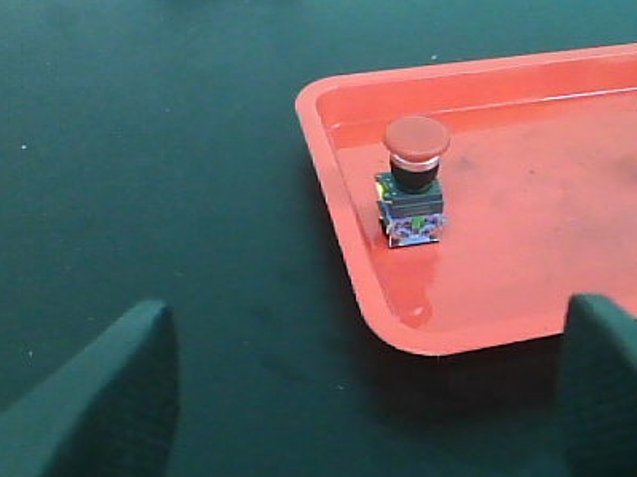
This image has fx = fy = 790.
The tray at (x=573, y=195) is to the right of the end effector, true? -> yes
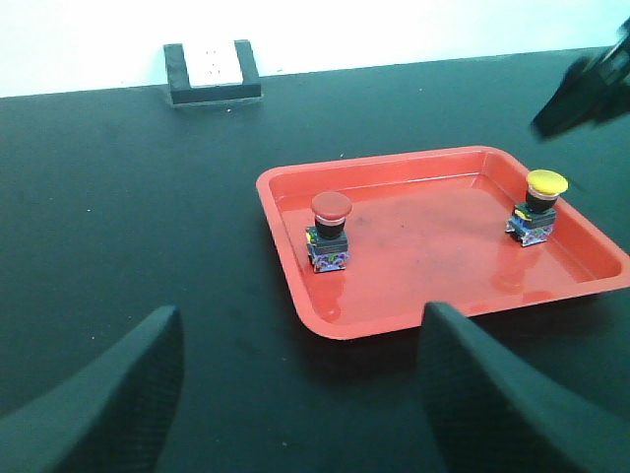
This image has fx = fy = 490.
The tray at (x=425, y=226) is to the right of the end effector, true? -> yes
